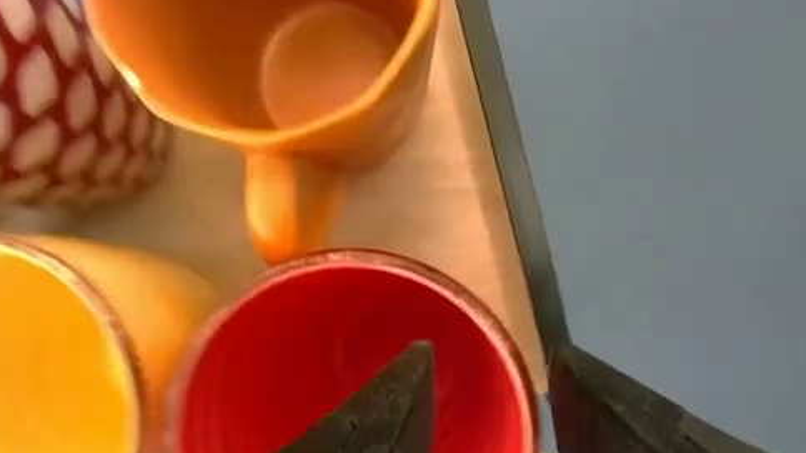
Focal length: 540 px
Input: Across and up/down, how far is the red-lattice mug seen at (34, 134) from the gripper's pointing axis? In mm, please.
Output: Left 120 mm / up 41 mm.
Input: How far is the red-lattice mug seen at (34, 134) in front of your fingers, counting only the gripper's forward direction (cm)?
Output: 5.0 cm.
